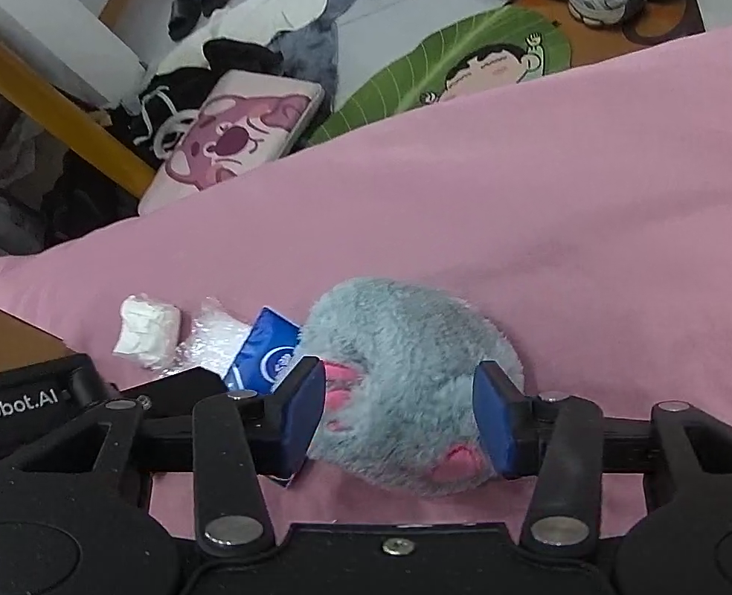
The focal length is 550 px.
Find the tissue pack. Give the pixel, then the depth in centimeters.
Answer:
[268,357], 25.0 centimeters

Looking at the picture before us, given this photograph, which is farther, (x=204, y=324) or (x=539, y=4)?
(x=539, y=4)

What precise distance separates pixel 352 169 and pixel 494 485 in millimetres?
193

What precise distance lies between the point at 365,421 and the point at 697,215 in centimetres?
15.5

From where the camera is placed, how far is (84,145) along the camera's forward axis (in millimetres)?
996

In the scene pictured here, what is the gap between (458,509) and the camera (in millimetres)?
209

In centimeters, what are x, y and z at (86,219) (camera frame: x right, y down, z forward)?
(-66.3, -16.8, 118.6)

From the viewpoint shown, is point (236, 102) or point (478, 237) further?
point (236, 102)

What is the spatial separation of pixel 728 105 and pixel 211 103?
109.5 centimetres

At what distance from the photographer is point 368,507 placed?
0.232 m

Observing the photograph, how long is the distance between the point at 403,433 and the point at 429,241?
0.384 ft

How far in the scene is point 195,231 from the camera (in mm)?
373

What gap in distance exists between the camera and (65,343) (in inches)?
16.12

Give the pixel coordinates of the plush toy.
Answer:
(405,342)

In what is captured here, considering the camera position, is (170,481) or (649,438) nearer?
(649,438)

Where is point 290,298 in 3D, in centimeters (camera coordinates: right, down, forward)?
(-4.1, 0.1, 30.1)

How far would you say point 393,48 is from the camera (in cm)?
107.4

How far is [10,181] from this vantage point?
128.8 cm

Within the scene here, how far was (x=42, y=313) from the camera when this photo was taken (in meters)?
0.452
